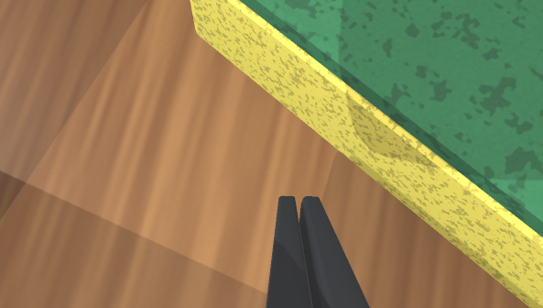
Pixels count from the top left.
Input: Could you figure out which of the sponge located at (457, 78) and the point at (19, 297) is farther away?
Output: The point at (19, 297) is more distant.
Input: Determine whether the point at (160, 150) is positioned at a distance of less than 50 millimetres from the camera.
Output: no
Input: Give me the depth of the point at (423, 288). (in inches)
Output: Maybe 5 inches.
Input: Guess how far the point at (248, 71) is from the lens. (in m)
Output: Its depth is about 0.14 metres.
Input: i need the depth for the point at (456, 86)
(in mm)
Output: Roughly 103 millimetres.
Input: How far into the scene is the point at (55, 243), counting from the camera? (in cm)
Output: Looks like 13 centimetres.
